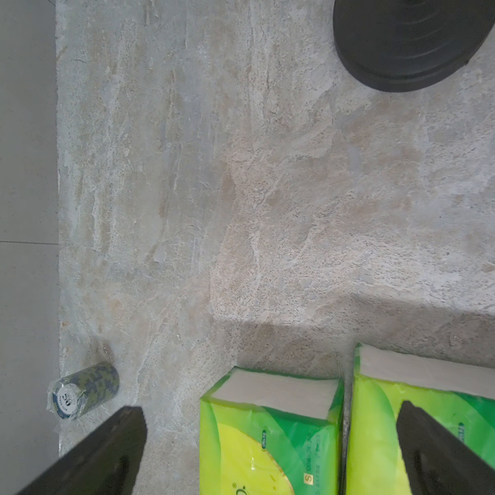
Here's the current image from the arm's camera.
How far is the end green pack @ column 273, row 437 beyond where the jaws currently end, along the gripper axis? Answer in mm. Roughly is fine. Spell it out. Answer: forty-five millimetres
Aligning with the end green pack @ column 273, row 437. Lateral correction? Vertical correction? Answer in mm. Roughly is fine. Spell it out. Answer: right one millimetre and down eighty-one millimetres
